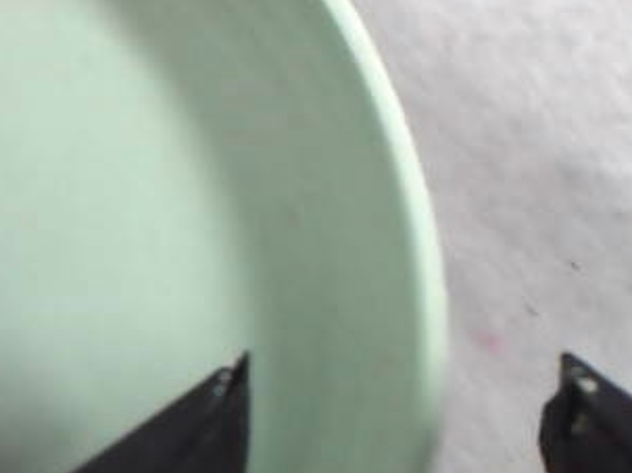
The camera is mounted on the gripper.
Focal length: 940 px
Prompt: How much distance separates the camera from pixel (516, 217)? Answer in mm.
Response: 466mm

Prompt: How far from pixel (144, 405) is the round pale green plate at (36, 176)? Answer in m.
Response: 0.052m

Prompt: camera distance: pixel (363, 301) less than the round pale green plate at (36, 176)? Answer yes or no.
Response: yes

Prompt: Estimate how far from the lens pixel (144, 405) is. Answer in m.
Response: 0.197m

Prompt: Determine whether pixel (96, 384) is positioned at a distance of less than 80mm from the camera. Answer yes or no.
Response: no

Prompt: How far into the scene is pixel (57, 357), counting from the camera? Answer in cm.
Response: 19.9cm

